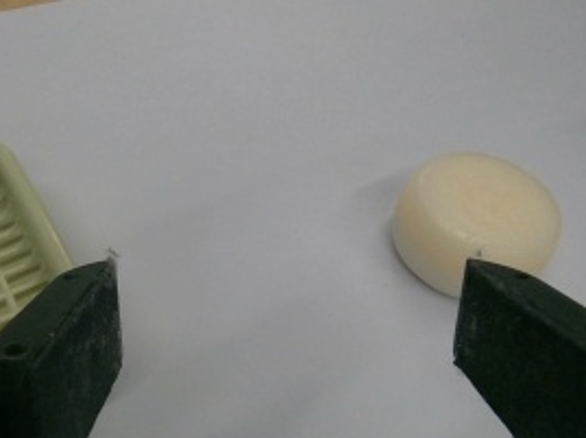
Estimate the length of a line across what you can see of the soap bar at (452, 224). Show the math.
Real span ≈ 6.8 cm
Opposite edges: (392, 242), (551, 196)
Apparent span = sqrt((551 - 392)^2 + (242 - 196)^2) = 166 px
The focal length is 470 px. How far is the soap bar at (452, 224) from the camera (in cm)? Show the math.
Distance = focal length * real span / apparent span = 470 * 6.8 / 166 = 19.3 cm
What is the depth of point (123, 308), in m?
0.196
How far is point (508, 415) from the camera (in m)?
0.084
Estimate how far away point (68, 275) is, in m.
0.093
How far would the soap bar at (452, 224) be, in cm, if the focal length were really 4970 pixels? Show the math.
Distance = focal length * real span / apparent span = 4970 * 6.8 / 166 = 203.6 cm
